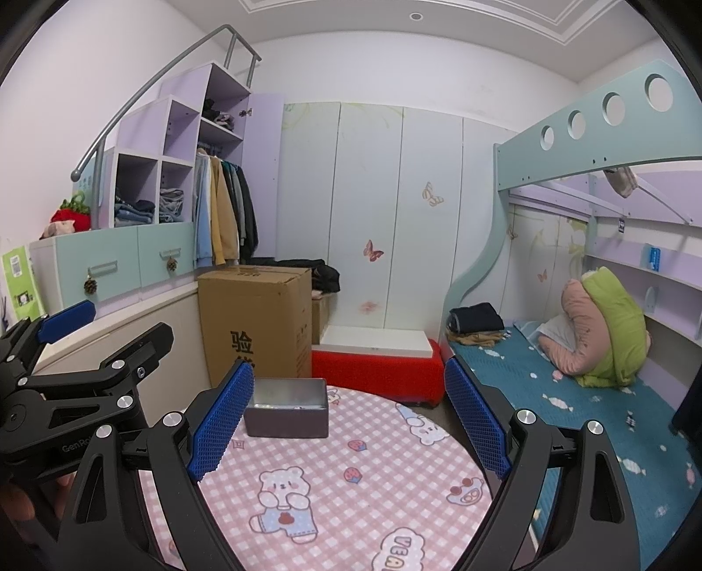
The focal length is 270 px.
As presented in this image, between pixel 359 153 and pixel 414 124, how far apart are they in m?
0.415

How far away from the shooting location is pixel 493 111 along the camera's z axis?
1353 millimetres

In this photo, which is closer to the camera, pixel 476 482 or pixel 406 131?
pixel 476 482

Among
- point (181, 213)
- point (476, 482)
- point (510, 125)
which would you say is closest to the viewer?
point (476, 482)

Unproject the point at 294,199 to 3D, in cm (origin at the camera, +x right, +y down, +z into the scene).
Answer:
(-33.2, -59.4, 164.7)

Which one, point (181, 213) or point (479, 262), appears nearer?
point (181, 213)

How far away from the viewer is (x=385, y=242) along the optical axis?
1662 mm

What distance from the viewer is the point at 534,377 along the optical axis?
1.055m

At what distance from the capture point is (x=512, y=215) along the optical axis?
1503mm

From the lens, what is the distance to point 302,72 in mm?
1416

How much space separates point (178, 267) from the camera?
1.063 meters

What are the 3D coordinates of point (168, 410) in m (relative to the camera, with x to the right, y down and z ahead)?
(-0.734, 0.487, 0.871)

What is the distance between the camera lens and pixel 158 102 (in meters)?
0.763

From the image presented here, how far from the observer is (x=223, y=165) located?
1.275m

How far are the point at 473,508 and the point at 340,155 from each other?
69.02 inches

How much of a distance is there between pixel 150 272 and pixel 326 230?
1079 mm

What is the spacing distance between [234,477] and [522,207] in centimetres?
197.0
